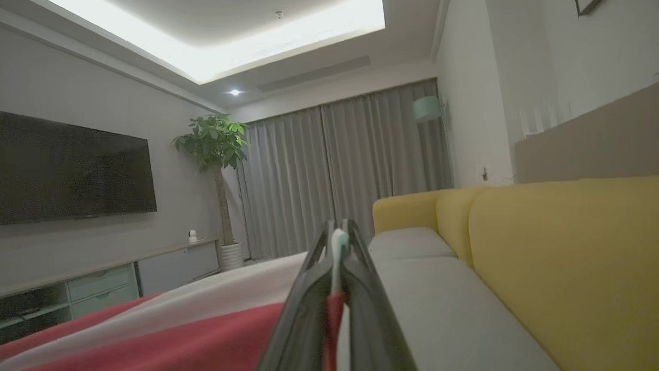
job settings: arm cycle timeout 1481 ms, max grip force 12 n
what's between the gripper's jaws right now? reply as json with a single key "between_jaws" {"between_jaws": "something soft-looking in red and white, probably cloth"}
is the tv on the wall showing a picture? no, the screen is dark
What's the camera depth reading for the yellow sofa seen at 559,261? ~0.51 m
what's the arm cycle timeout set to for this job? 1481 ms
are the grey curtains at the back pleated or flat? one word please pleated
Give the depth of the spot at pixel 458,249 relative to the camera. ~1.47 m
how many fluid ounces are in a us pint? 16 fluid ounces
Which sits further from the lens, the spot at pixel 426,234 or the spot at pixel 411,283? the spot at pixel 426,234
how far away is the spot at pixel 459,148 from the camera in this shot ~2.71 m
